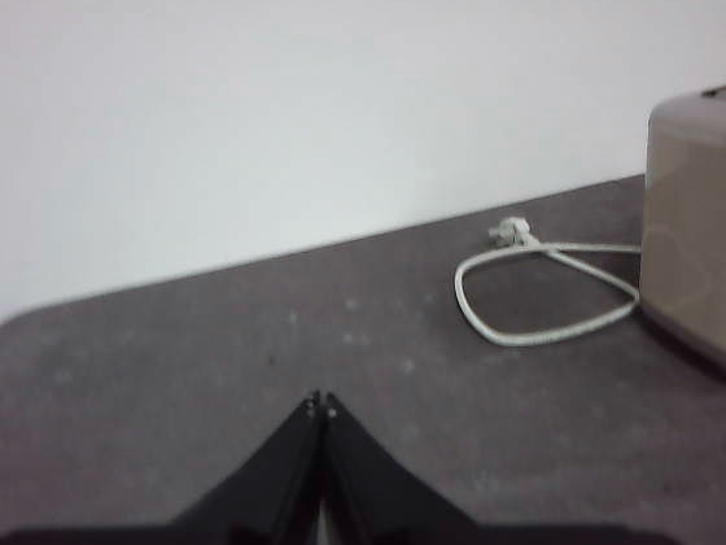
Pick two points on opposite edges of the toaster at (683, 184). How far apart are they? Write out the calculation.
Real size ~ 17.5 cm
Edge pixels: (683, 96), (683, 339)
Apparent size = 339 - 96 = 243 px
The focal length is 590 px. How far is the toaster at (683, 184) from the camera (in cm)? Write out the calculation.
Distance = focal length * real size / apparent size = 590 * 17.5 / 243 = 42.5 cm
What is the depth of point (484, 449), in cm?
40.0
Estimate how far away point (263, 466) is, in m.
0.095
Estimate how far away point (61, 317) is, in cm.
74.2
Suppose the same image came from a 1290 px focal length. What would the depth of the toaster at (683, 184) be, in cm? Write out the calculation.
Distance = focal length * real size / apparent size = 1290 * 17.5 / 243 = 92.9 cm
